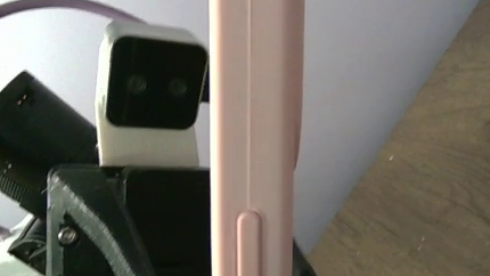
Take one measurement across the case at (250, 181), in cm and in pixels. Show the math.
Actual size ≈ 1.2 cm
Endpoints: (211, 181), (293, 181)
Size in pixels = 293 − 211 = 82 px
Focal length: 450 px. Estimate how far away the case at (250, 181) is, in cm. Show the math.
Depth = focal length × actual size / size in pixels = 450 × 1.2 / 82 = 6.6 cm
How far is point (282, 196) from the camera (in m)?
0.06
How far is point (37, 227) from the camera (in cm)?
31.4
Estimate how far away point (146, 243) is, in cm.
20.6
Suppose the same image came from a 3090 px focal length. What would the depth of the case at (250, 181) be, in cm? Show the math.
Depth = focal length × actual size / size in pixels = 3090 × 1.2 / 82 = 45.2 cm
